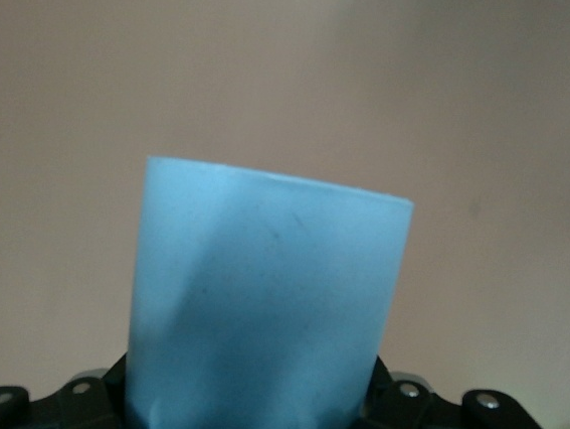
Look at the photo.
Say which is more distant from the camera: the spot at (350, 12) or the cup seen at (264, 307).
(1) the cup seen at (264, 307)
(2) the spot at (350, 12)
2
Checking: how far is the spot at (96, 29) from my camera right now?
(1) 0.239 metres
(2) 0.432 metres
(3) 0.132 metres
2
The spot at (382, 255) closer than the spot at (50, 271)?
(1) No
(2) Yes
2
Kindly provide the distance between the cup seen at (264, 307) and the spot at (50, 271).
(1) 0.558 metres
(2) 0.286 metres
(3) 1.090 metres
1
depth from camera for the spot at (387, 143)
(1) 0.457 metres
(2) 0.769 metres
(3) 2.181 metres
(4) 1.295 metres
1
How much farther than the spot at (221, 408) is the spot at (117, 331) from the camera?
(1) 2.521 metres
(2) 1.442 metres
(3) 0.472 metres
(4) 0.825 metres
3
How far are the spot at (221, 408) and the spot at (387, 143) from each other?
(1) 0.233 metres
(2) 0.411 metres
2
